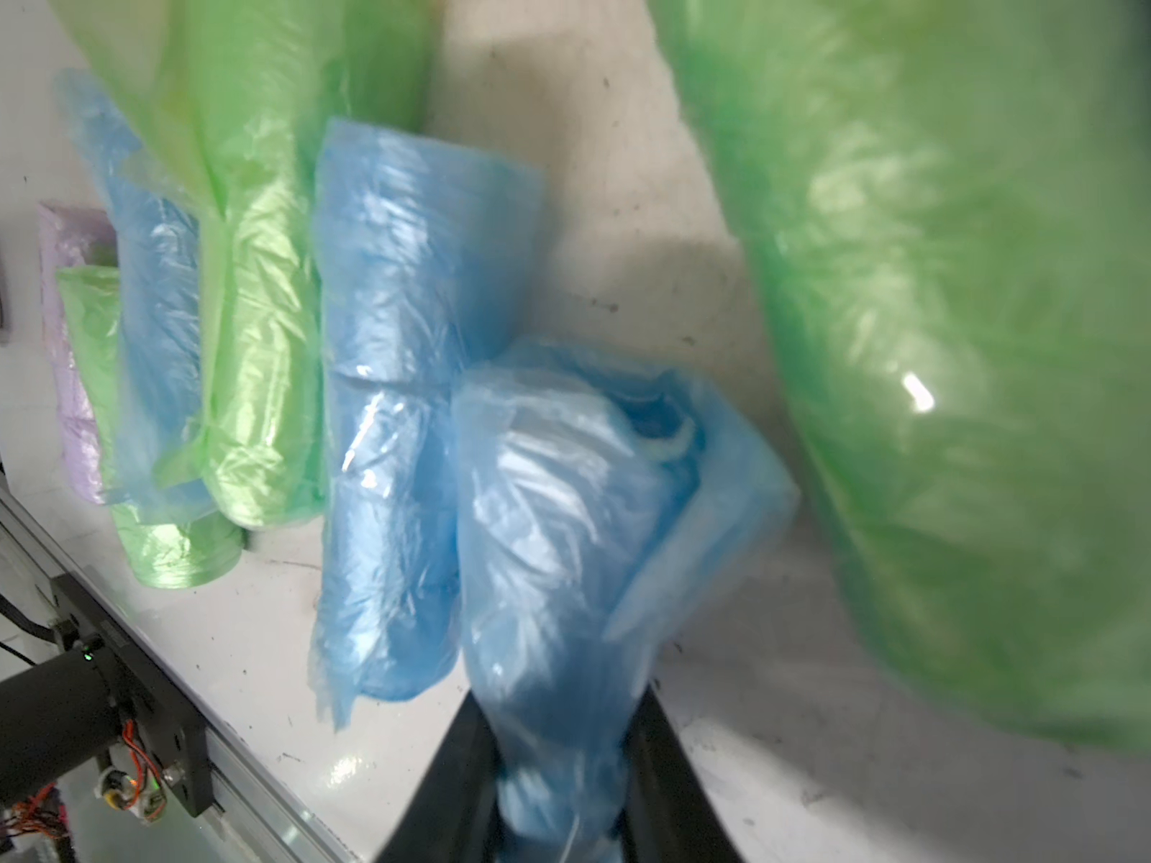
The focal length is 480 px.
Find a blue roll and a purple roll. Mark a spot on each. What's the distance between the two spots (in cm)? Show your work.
Blue roll: at (429, 211), depth: about 7.3 cm
Purple roll: at (74, 229), depth: about 16.5 cm
Gap across the image: about 15.0 cm
Depth gap = 16.5 - 7.3 = 9.2 cm
Total distance = sqrt(gap across the image^2 + depth gap^2) = sqrt(15.0^2 + 9.2^2) = 17.6 cm
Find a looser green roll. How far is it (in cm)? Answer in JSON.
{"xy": [1018, 336], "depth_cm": 4.0}
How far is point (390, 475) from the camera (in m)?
0.083
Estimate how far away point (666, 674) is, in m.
0.102
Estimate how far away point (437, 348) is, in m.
0.079
